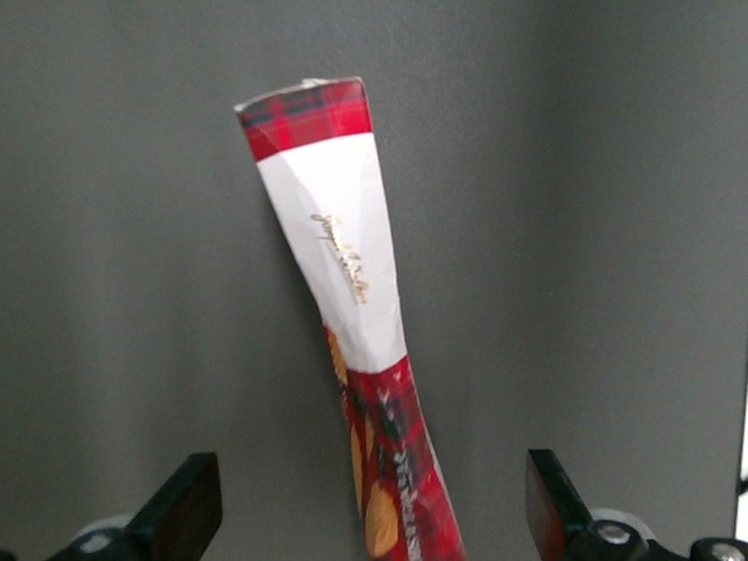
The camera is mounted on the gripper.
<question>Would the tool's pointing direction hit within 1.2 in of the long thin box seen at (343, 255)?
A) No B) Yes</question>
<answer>A</answer>
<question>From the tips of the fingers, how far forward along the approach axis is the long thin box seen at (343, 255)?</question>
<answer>0.007 m</answer>
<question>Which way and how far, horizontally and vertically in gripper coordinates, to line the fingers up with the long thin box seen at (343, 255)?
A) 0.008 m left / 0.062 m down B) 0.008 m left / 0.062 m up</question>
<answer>B</answer>
